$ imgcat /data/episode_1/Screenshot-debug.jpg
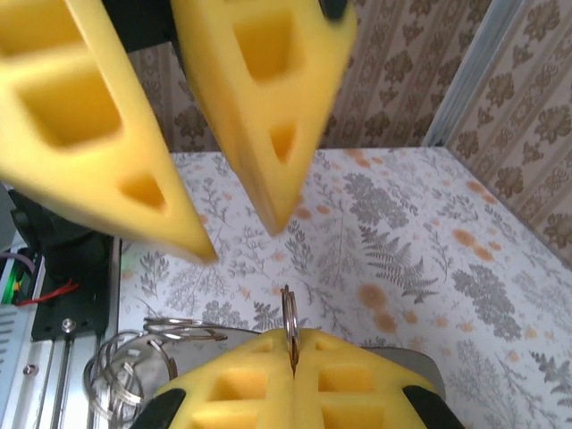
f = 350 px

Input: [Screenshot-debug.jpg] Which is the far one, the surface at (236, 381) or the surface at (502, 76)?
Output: surface at (502, 76)
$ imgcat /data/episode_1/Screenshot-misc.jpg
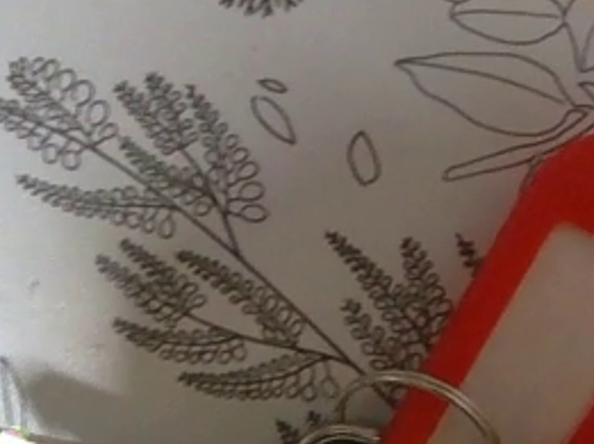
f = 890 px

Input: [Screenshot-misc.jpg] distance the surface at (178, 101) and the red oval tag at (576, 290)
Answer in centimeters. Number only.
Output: 4.6
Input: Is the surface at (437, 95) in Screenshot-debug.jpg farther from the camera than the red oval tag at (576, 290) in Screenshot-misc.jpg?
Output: yes
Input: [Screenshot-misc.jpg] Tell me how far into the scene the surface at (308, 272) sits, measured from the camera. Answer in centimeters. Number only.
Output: 9.6
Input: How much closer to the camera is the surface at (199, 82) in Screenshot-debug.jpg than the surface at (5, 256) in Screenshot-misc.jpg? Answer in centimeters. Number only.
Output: 2.0
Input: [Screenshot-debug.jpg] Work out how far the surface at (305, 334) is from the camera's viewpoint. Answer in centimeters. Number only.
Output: 8.6
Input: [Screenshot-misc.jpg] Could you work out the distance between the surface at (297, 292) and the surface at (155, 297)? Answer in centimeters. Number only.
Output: 1.6
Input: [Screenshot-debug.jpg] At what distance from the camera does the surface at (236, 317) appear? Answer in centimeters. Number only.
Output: 42.4
